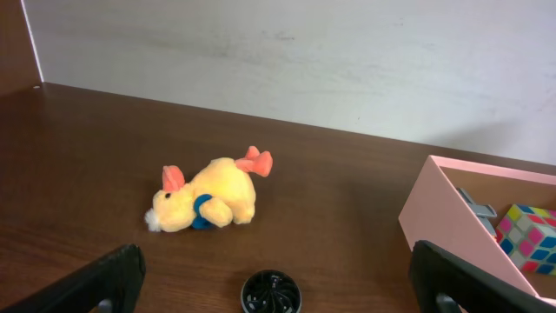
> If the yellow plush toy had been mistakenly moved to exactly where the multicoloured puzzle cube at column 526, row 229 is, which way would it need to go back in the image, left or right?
left
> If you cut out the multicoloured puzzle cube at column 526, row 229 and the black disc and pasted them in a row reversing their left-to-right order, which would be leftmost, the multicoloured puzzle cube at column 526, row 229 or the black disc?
the multicoloured puzzle cube
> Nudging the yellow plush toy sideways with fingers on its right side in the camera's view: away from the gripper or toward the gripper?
away from the gripper
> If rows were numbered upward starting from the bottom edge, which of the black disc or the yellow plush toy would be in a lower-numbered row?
the black disc
